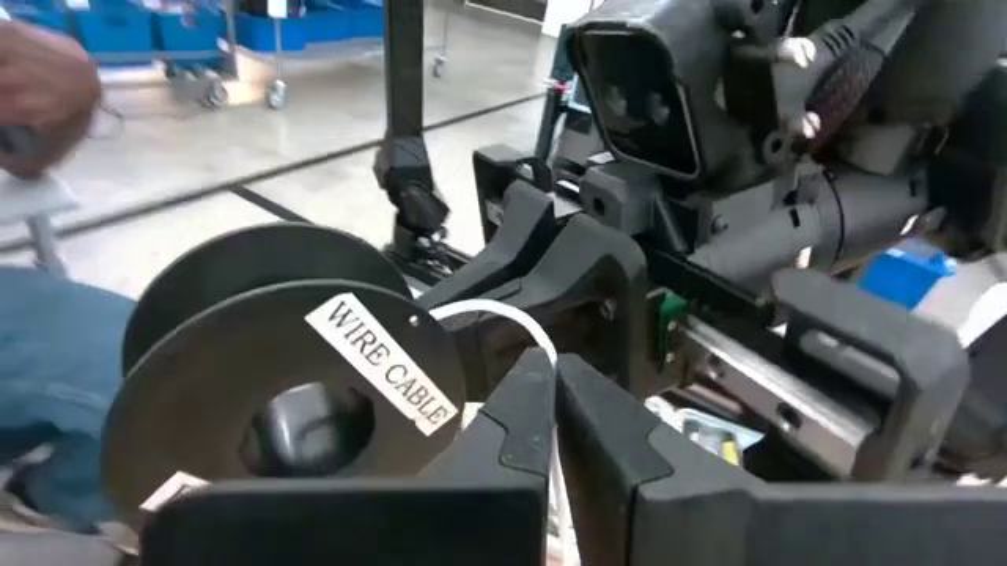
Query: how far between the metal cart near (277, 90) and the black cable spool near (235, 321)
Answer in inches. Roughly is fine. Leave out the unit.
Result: 139
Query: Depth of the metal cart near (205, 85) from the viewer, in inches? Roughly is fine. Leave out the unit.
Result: 115
